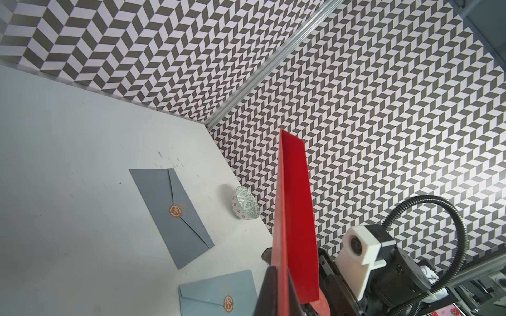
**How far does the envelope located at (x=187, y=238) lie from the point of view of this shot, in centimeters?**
Estimated at 40.2 centimeters.

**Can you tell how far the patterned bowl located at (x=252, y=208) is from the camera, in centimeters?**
Close to 62.3 centimeters.

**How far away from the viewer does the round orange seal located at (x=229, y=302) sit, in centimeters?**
The depth is 39.7 centimeters.

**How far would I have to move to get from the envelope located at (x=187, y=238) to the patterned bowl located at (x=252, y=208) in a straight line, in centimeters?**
I'd say 25.7 centimeters.

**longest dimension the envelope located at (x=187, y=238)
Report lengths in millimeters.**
Best guess, 225 millimeters.

